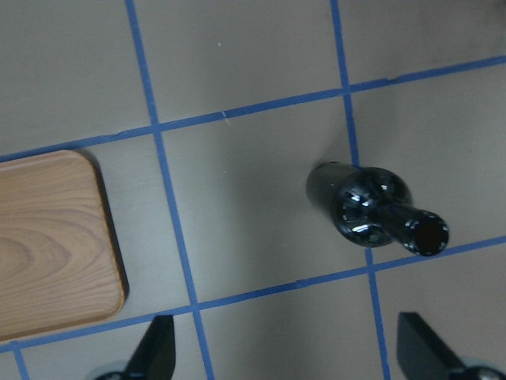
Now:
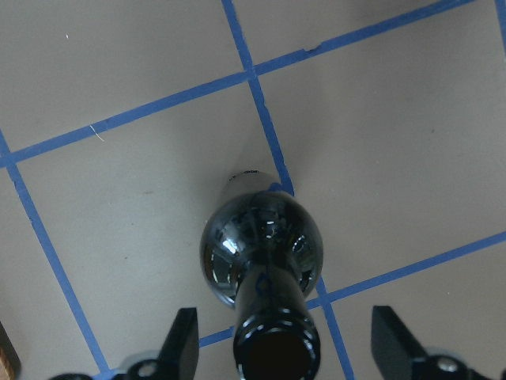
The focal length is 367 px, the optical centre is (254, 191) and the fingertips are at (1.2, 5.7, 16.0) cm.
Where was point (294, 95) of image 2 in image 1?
[374, 110]
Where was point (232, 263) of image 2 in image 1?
[362, 208]
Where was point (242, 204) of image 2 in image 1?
[360, 175]
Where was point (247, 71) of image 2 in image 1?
[343, 88]
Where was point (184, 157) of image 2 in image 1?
[287, 144]
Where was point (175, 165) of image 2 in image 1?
[279, 149]
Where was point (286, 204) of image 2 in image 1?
[391, 174]
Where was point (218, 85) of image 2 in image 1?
[321, 95]
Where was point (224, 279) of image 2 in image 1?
[349, 218]
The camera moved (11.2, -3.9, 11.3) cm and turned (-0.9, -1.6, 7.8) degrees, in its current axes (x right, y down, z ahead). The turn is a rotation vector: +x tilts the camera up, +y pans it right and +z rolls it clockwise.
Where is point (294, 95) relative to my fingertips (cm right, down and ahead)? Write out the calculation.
In image 1: (374, 110)
Lens distortion: small
Corrected for the turn = (374, 110) rotated by (0.9, 1.6, -7.8) degrees = (373, 87)
Parallax in x = 373 - 294 = 79 px
Pixels from centre = 373 - 254 = 119 px
Depth = (focal length × move right - pixels from centre × move ahead) / parallax = (367 × 11.2 - 119 × 11.3) / 79 = (4110.4 - 1344.7) / 79 = 2765.7 / 79 = 35.0 cm
Right of the camera = (x - centre x) × depth / focal length = (294 - 254) × 35.0 / 367 = 3.8 cm
Down from the camera = (y - centre y) × depth / focal length = (95 - 191) × 35.0 / 367 = -9.2 cm
From the fingertips = (right, down, depth) - fingertips = (3.8, -9.2, 35.0) - (1.2, 5.7, 16.0) = (2.6, -14.9, 19.0) cm
Between the fingers? no
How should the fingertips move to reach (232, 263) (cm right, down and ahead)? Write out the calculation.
In image 1: (362, 208)
Lens distortion: small
Corrected for the turn = (362, 208) rotated by (0.9, 1.6, -7.8) degrees = (374, 187)
Parallax in x = 374 - 232 = 142 px
Pixels from centre = 374 - 254 = 120 px
Depth = (focal length × move right - pixels from centre × move ahead) / parallax = (367 × 11.2 - 120 × 11.3) / 142 = (4110.4 - 1356) / 142 = 2754.4 / 142 = 19.4 cm
Right of the camera = (x - centre x) × depth / focal length = (232 - 254) × 19.4 / 367 = -1.2 cm
Down from the camera = (y - centre y) × depth / focal length = (263 - 191) × 19.4 / 367 = 3.8 cm
From the fingertips = (right, down, depth) - fingertips = (-1.2, 3.8, 19.4) - (1.2, 5.7, 16.0) = (-2.4, -1.9, 3.4) cm
Between the fingers? no
